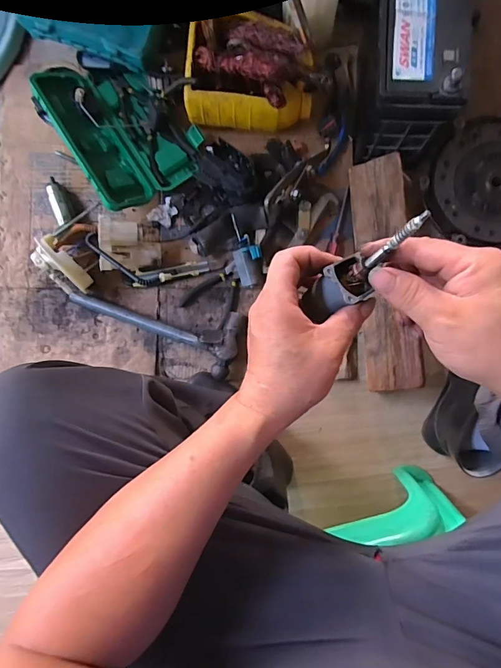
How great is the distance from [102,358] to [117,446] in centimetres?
44.4

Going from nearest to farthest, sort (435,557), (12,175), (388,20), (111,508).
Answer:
(111,508) < (435,557) < (388,20) < (12,175)

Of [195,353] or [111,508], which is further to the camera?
[195,353]

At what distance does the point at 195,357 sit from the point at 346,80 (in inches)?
23.56

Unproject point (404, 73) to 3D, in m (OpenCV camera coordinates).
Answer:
(0.219, -0.370, 0.559)

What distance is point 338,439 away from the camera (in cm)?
71.5

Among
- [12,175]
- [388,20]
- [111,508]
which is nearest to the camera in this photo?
[111,508]

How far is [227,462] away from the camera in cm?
27.9

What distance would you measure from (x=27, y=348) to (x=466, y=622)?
77.3 cm

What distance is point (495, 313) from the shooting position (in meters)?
0.24

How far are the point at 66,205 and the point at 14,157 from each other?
168mm

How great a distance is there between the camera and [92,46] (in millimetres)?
718

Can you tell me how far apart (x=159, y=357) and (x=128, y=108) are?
0.49 metres

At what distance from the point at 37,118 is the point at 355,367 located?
802 mm

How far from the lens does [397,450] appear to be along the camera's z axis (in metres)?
0.70

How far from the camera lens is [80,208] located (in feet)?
2.54

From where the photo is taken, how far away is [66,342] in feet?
2.45

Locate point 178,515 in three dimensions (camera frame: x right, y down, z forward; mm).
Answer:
(-49, 124, 269)

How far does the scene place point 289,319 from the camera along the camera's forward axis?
0.27 meters

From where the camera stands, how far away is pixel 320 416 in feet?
2.35

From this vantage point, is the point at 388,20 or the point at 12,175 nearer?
the point at 388,20

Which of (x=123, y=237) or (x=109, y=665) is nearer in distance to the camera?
(x=109, y=665)

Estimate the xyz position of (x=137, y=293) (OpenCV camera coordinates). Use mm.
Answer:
(-215, -76, 749)
